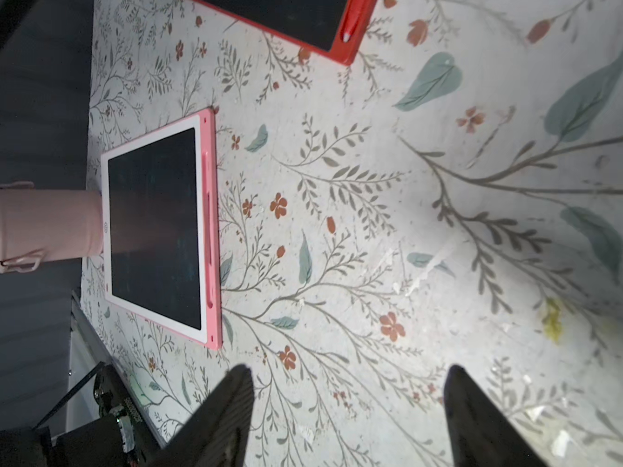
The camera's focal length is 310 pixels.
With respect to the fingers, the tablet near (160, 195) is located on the left.
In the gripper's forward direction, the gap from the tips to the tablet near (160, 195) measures 9 inches.
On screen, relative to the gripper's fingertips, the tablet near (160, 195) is higher.
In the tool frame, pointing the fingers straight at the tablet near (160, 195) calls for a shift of 8 inches left and 2 inches down.
